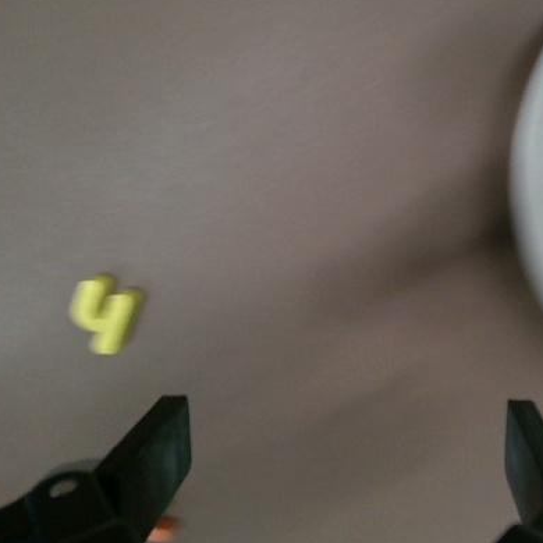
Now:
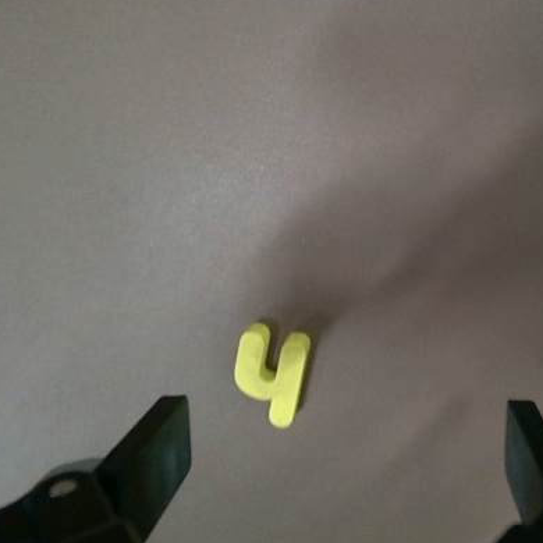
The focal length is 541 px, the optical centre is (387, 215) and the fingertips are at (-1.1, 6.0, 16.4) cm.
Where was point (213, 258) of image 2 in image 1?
[85, 216]
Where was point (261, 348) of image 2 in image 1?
[99, 293]
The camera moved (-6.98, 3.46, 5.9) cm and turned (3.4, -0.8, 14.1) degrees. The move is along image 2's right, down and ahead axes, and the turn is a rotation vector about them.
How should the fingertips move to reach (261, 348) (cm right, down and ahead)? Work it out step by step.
In image 1: (99, 293)
Lens distortion: small
Corrected for the turn = (99, 293) rotated by (-3.4, 0.8, -14.1) degrees = (136, 393)
Disparity in x = 136 - 261 = -125 px
Pixels from centre = 136 - 387 = -251 px
Depth = (focal length * move right - pixels from centre * move ahead) / disparity = (541 * (-6.98) - (-251) * 5.9) / (-125) = (-3776.18 - (-1480.9)) / (-125) = -2295.28 / (-125) = 18.4 cm
Right of the camera = (x - centre x) * depth / focal length = (261 - 387) * 18.4 / 541 = -4.3 cm
Down from the camera = (y - centre y) * depth / focal length = (348 - 215) * 18.4 / 541 = 4.5 cm
Offset = (right, down, depth) - fingertips = (-4.3, 4.5, 18.4) - (-1.1, 6.0, 16.4) = (-3.2, -1.5, 2.0) cm
Is that point where the fingertips would close? no
